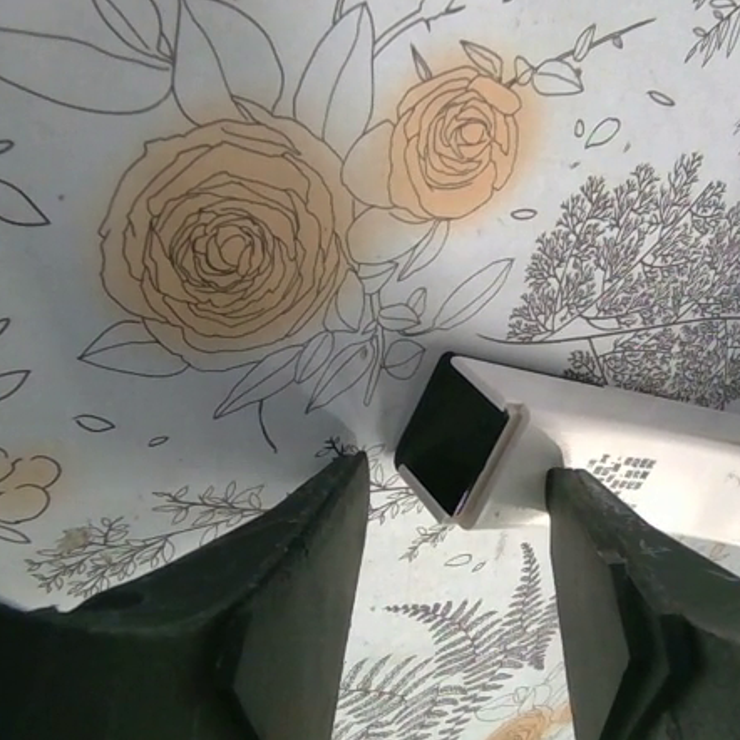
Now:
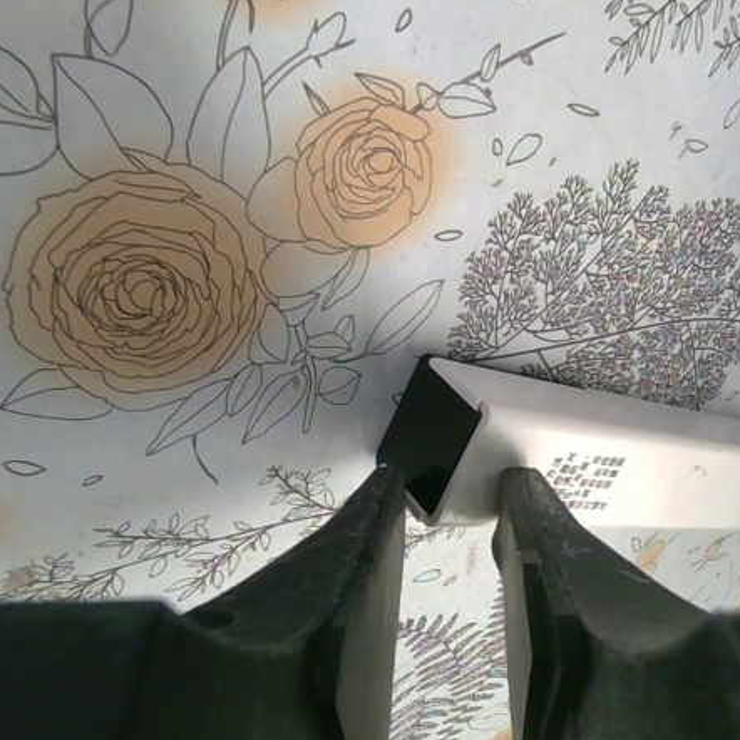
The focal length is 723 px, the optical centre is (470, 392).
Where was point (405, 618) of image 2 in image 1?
[433, 602]
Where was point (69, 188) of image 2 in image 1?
[177, 133]
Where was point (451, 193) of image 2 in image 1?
[531, 171]
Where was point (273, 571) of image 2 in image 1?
on the gripper
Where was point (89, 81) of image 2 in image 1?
[211, 23]
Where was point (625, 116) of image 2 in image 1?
[697, 108]
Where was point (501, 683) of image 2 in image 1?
[510, 674]
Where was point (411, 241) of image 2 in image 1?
[489, 217]
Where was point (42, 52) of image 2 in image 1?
out of view
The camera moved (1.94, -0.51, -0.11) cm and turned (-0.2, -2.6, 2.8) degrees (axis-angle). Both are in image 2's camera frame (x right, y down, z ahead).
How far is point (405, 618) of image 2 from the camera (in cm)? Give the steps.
Match in image 1: (433, 602)
Lens distortion: small
With the camera's turn undone = (433, 602) rotated by (0.2, 2.6, -2.8) degrees = (476, 600)
Shift in x = 476 - 405 = 71 px
Pixels from centre = 476 - 470 = 6 px
Depth = (focal length × move right - pixels from centre × move ahead) / shift = (723 × 1.94 - 6 × (-0.11)) / 71 = (1402.62 - (-0.66)) / 71 = 1403.28 / 71 = 19.8 cm
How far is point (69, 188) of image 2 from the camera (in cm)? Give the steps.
Match in image 1: (177, 133)
Lens distortion: small
With the camera's turn undone = (177, 133) rotated by (0.2, 2.6, -2.8) degrees = (202, 148)
Shift in x = 202 - 69 = 133 px
Pixels from centre = 202 - 470 = -268 px
Depth = (focal length × move right - pixels from centre × move ahead) / shift = (723 × 1.94 - (-268) × (-0.11)) / 133 = (1402.62 - 29.48) / 133 = 1373.14 / 133 = 10.3 cm
